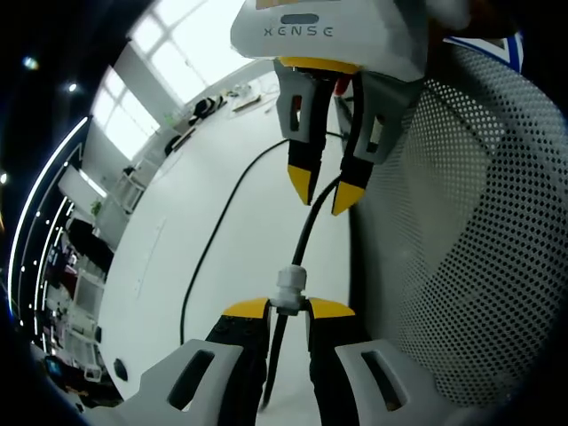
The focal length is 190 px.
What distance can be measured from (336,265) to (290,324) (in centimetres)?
9.8

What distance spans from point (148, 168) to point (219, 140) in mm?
2900

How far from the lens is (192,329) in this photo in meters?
0.263

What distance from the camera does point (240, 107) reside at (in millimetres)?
871

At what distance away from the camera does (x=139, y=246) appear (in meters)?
0.553

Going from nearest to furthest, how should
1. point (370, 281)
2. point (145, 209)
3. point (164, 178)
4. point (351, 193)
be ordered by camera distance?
1. point (351, 193)
2. point (370, 281)
3. point (145, 209)
4. point (164, 178)

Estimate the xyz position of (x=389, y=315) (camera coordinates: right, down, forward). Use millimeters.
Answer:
(118, 118, 171)

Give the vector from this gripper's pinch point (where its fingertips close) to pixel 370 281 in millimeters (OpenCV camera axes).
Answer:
(100, 26, 90)

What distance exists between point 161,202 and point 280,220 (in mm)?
607

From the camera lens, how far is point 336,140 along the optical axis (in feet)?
1.229

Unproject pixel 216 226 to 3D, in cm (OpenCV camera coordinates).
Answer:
(-15.3, 2.8, 38.5)

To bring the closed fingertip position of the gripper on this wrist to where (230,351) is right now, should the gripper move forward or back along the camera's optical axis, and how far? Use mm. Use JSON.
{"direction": "back", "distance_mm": 61}

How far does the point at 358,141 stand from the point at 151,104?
3336 millimetres

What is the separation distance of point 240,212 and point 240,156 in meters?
0.228

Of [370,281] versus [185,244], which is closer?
[370,281]

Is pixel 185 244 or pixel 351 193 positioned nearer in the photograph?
pixel 351 193

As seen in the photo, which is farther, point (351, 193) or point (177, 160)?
point (177, 160)

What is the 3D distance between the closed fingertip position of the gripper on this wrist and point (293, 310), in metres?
0.018

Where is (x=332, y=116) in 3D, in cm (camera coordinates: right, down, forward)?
(12.0, -25.9, 44.4)

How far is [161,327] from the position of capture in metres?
0.294

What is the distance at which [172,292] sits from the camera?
33.7 centimetres

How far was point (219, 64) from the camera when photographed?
1.668 metres

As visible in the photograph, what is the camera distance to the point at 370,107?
0.081 m

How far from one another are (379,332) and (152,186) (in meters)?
1.203

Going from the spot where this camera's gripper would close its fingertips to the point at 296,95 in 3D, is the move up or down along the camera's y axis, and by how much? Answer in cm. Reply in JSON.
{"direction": "up", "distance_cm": 13.0}

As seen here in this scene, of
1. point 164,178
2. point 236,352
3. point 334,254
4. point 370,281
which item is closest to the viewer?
point 236,352

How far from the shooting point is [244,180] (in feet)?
1.432
